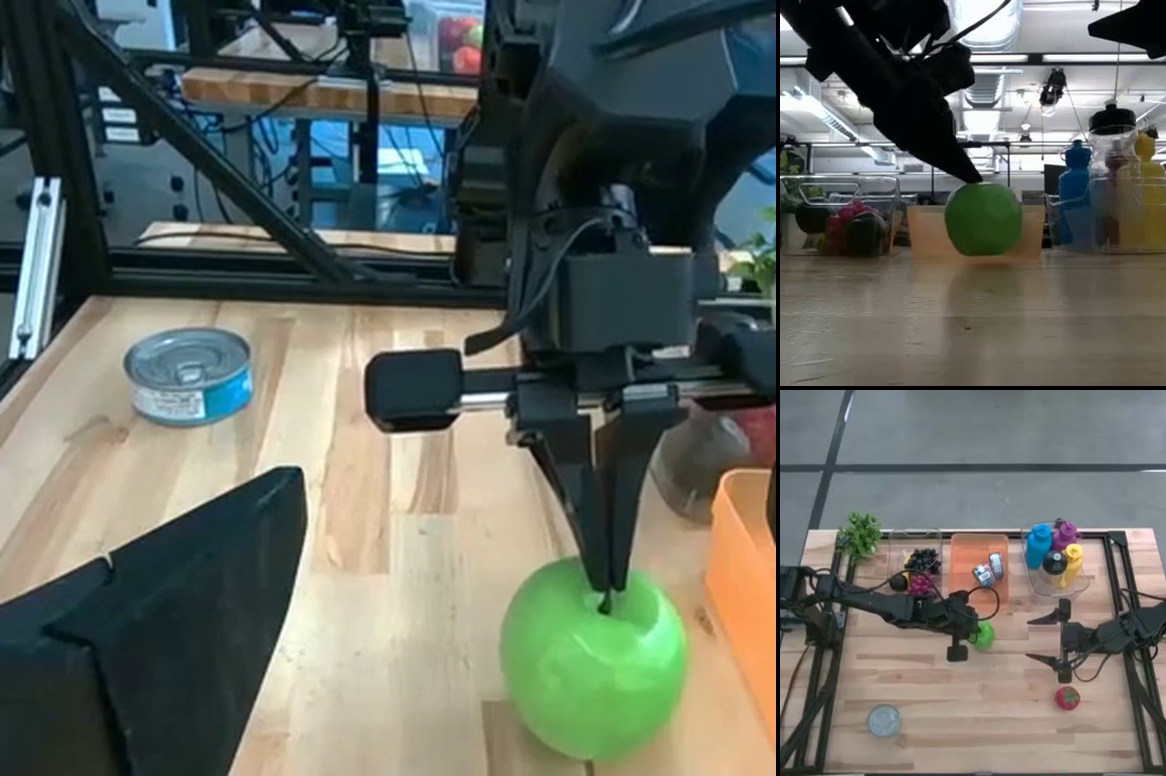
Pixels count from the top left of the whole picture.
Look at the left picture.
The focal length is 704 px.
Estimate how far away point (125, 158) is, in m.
3.31
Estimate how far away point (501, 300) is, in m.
0.68
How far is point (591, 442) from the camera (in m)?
0.28
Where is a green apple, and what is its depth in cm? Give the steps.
Location: (593, 656)
Edges: (501, 638), (682, 685)
Size in the image = sqrt((682 - 501)^2 + (685 - 638)^2) = 187 px
Actual size ≈ 7.9 cm
Distance = focal length * actual size / size in the image = 704 * 7.9 / 187 = 29.7 cm
